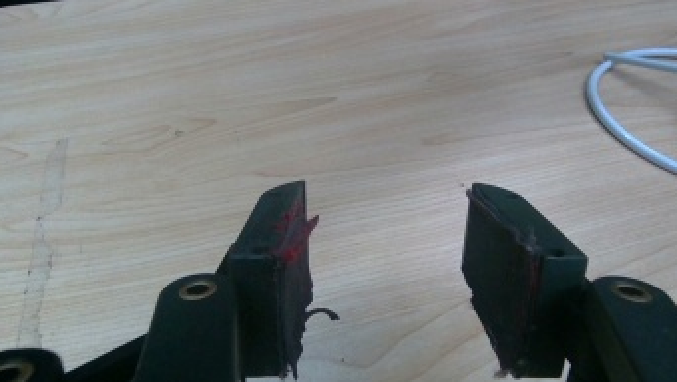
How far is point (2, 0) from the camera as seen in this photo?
3.570ft

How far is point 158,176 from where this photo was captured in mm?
222

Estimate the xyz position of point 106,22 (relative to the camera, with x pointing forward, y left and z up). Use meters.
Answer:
(0.334, 0.175, 0.127)

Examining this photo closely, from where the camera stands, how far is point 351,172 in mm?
223

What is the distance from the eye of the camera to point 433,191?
0.699ft

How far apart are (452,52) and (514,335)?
10.23 inches

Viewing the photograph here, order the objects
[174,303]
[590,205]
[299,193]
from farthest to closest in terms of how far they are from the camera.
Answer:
[590,205] > [299,193] > [174,303]

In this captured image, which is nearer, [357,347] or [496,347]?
[496,347]

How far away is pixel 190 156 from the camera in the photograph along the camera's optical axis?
23.2cm

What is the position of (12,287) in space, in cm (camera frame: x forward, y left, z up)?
(17.9, 13.4, -4.0)

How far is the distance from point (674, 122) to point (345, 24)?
0.226 meters

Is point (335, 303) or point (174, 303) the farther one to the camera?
point (335, 303)

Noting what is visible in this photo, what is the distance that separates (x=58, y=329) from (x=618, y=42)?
15.06 inches

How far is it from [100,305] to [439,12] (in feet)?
1.012

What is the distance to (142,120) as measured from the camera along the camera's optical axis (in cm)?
25.3

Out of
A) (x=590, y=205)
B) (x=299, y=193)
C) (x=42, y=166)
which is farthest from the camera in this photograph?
(x=42, y=166)

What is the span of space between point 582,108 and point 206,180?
22.3cm

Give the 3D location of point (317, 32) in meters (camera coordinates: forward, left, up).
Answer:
(0.323, 0.015, 0.117)

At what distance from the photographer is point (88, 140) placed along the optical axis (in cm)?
24.1

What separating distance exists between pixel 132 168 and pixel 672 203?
27.2 centimetres

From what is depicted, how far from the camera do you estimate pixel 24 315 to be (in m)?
0.170

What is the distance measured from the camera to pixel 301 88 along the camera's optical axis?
27.4 centimetres
